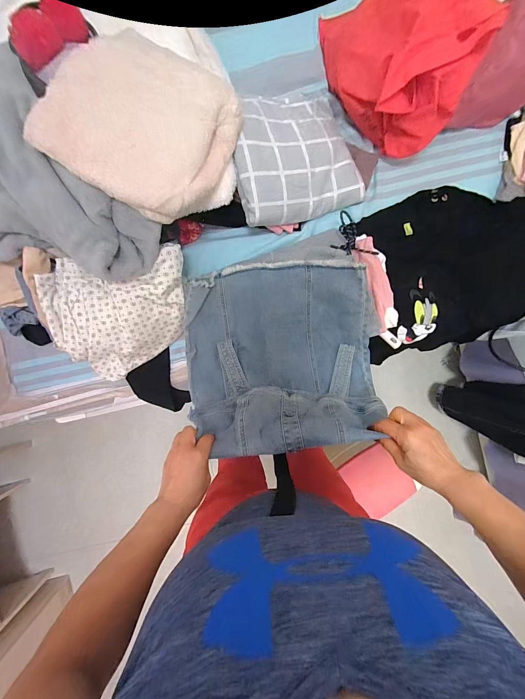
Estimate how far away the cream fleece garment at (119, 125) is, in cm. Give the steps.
Opposite edges: (49, 81), (235, 187)
Actual size ≈ 37.7 cm
Apparent size = √((235 − 49)² + (187 − 81)²) = 214 px
Focal length ≈ 290 px
Depth = focal length × actual size ÷ apparent size = 290 × 37.7 ÷ 214 = 51.1 cm
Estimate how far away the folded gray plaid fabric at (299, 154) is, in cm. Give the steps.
Opposite edges: (237, 185), (365, 186)
Actual size ≈ 29.0 cm
Apparent size = √((365 − 237)² + (186 − 185)²) = 128 px
Depth = focal length × actual size ÷ apparent size = 290 × 29.0 ÷ 128 = 65.7 cm
